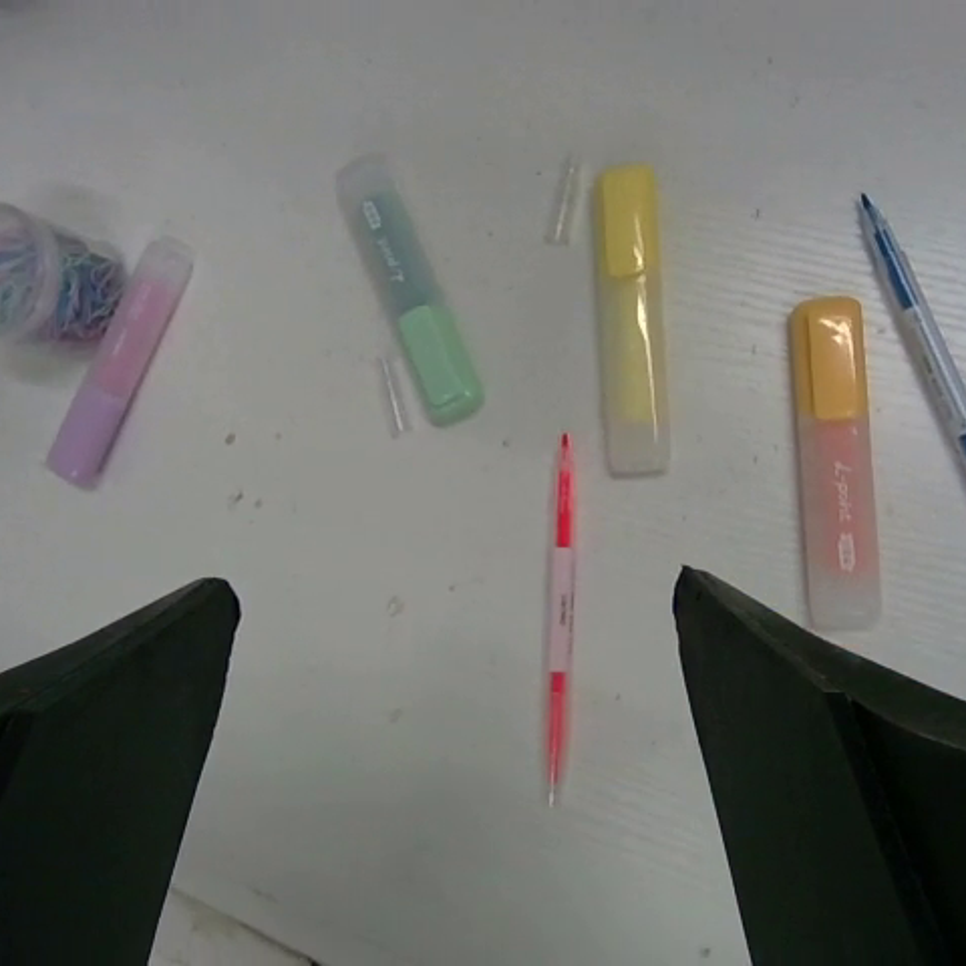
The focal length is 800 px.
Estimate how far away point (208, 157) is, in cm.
36.6
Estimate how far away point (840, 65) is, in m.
0.292
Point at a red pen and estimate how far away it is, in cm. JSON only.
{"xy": [564, 548], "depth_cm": 31.1}
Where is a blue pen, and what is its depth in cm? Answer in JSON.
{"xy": [916, 323], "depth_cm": 27.8}
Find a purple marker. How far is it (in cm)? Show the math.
Location: (162, 276)
Edge pixels: (66, 480), (176, 240)
Apparent size = √((176 − 66)² + (480 − 240)²) = 264 px
Physical size ≈ 12.3 cm
Depth = focal length × physical size ÷ apparent size = 800 × 12.3 ÷ 264 = 37.3 cm
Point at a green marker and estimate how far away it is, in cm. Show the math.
Location: (411, 296)
Edge pixels: (356, 159), (462, 418)
Apparent size = √((462 − 356)² + (418 − 159)²) = 280 px
Physical size ≈ 12.3 cm
Depth = focal length × physical size ÷ apparent size = 800 × 12.3 ÷ 280 = 35.1 cm
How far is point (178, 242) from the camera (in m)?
0.368
